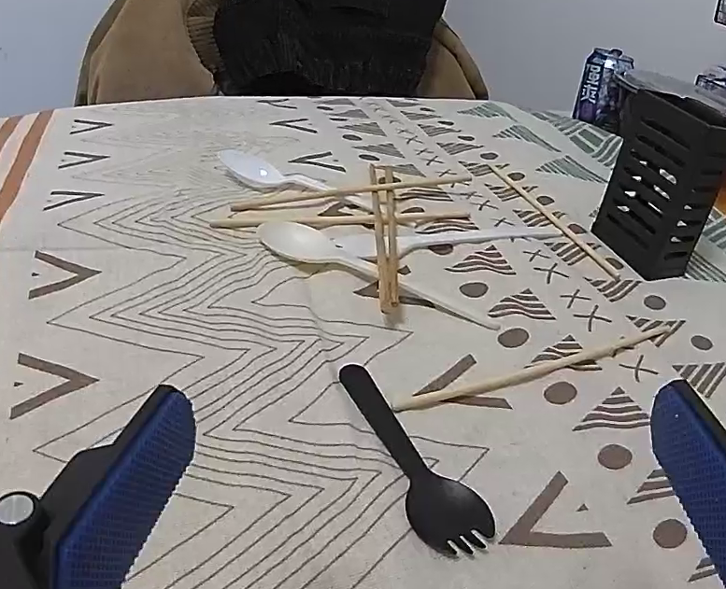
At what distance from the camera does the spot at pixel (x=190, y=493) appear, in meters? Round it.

approx. 0.21m

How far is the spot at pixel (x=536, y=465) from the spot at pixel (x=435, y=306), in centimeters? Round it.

approx. 12cm

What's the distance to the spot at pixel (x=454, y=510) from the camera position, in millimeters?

approx. 210mm

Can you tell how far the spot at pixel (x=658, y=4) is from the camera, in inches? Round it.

approx. 40in

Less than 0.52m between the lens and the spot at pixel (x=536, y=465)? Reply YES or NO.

YES

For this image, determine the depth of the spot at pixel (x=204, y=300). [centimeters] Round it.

approx. 31cm

